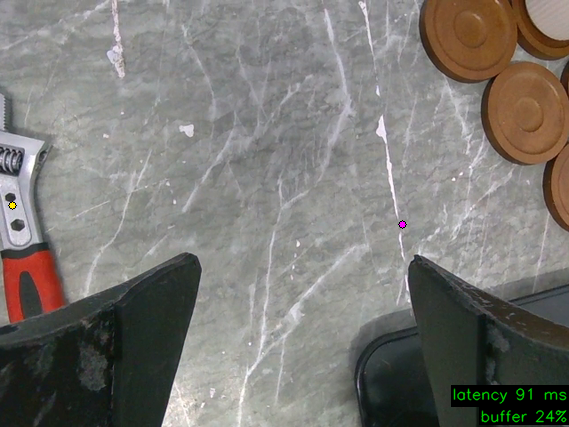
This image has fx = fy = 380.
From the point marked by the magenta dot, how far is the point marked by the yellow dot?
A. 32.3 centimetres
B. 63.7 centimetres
A
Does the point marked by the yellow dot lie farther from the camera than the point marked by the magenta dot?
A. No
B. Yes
A
